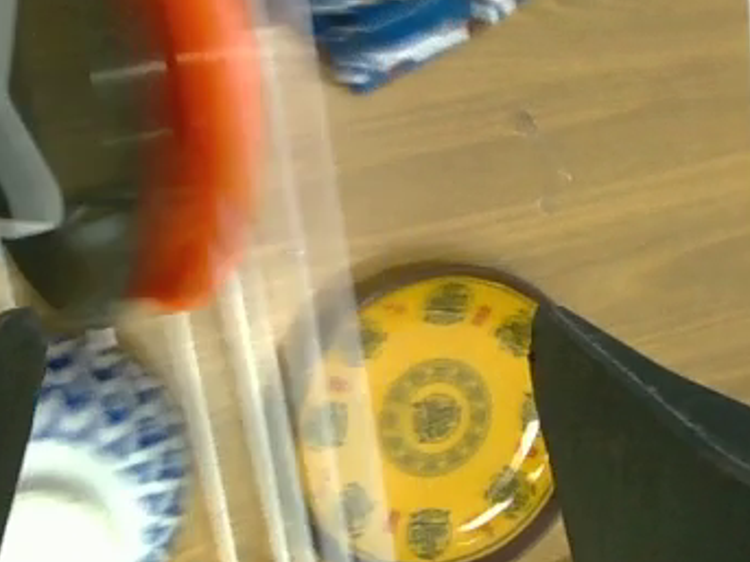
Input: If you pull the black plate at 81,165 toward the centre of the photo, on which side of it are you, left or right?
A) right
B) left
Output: A
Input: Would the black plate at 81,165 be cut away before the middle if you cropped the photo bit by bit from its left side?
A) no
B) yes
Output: B
